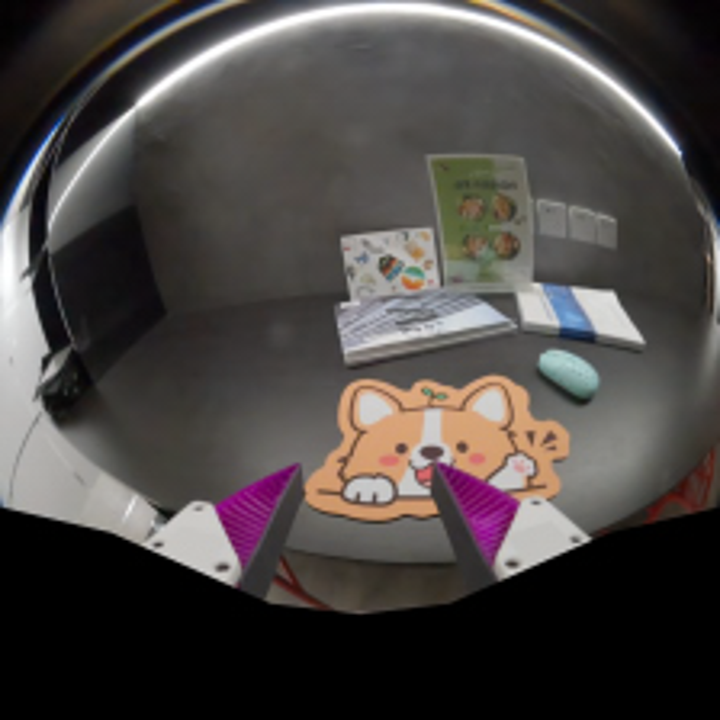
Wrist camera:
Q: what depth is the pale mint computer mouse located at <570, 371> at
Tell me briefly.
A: The camera is separated from the pale mint computer mouse located at <570, 371> by 293 mm.
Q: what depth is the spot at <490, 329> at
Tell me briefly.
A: The camera is separated from the spot at <490, 329> by 437 mm.
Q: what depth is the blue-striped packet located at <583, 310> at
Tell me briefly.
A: The camera is separated from the blue-striped packet located at <583, 310> by 436 mm.
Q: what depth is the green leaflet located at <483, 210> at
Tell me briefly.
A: The camera is separated from the green leaflet located at <483, 210> by 475 mm.
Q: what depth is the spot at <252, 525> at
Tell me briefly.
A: The camera is separated from the spot at <252, 525> by 92 mm.
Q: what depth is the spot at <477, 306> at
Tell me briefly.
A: The camera is separated from the spot at <477, 306> by 512 mm.
